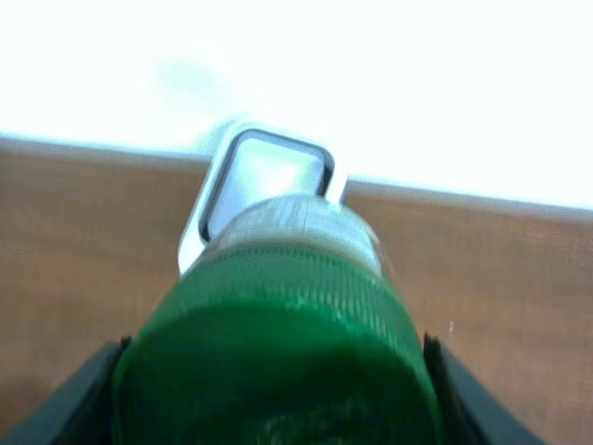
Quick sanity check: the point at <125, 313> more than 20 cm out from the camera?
yes
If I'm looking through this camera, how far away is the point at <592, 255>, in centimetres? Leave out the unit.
32
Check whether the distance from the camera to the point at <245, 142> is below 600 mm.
yes
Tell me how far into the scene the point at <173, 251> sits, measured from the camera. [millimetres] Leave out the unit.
336
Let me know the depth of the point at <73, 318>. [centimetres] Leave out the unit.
31
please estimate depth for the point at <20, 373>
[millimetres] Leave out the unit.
291
